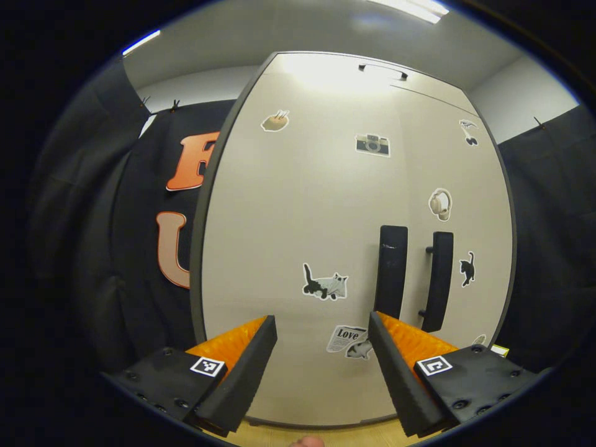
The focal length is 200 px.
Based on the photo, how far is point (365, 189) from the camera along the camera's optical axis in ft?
0.758

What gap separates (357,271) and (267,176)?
0.554 feet

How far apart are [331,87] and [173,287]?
905 mm

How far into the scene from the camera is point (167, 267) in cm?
67.1

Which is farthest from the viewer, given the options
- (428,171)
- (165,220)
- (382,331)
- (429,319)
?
(165,220)

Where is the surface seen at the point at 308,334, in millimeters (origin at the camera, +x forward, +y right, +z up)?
(202, 9, -150)

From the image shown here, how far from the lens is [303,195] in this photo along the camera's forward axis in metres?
0.233

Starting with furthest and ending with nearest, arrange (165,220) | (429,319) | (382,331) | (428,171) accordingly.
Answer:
1. (165,220)
2. (428,171)
3. (429,319)
4. (382,331)

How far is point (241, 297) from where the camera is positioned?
215 millimetres

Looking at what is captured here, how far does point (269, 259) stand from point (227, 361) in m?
0.150

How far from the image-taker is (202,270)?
224 millimetres

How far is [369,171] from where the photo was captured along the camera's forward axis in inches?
9.27

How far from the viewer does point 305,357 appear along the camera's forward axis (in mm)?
197

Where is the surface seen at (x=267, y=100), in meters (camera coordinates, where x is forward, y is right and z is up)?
(0.275, -0.059, 0.234)

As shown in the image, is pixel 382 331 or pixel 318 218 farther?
pixel 318 218

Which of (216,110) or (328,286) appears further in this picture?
(216,110)

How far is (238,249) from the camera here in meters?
0.225

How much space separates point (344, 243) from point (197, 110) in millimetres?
1161

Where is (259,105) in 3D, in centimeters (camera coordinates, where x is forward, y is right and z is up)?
(27.2, -7.0, 22.1)

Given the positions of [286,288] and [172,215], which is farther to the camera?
[172,215]

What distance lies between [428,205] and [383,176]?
3.05 inches

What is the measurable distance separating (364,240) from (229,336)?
179 mm

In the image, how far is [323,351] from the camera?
0.646 ft
